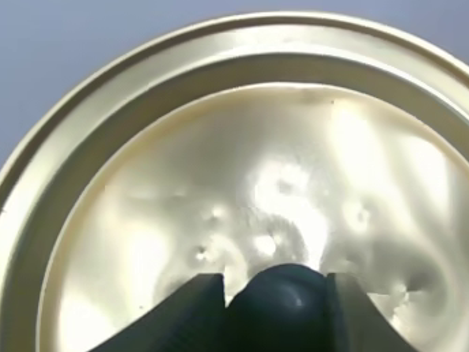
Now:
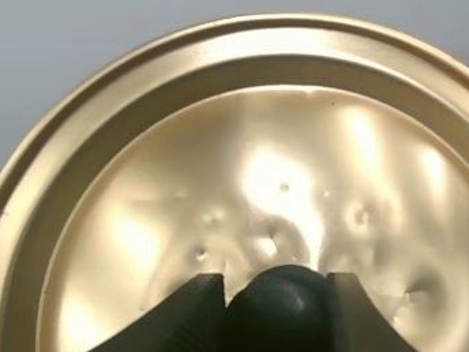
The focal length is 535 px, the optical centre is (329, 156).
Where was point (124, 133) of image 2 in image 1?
moved
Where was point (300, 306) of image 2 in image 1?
moved
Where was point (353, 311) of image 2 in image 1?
on the gripper
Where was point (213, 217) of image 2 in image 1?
moved
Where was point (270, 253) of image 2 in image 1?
moved
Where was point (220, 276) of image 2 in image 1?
moved
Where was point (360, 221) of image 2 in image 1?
moved
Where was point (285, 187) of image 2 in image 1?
moved
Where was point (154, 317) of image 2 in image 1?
on the gripper
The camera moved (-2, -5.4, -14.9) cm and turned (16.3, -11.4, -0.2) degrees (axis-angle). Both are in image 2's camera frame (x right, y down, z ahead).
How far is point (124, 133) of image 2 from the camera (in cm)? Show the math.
Match in image 1: it moved, so can't triangulate
Depth ≈ 15.3 cm
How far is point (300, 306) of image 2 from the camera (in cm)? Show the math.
Match in image 1: it moved, so can't triangulate
Depth ≈ 11.9 cm
